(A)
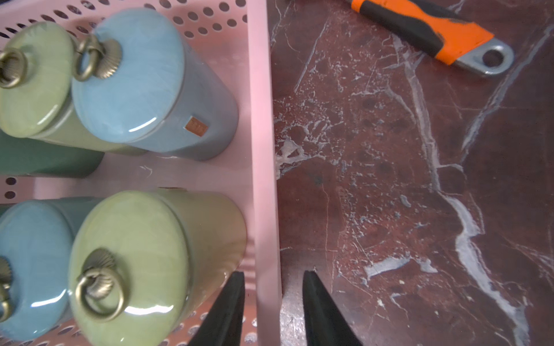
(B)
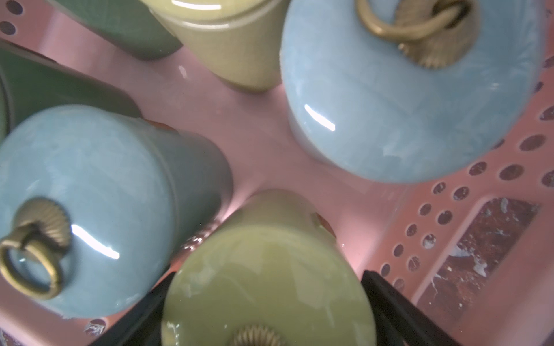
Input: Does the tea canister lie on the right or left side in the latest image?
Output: left
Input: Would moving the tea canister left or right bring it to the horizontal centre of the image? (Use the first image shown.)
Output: right
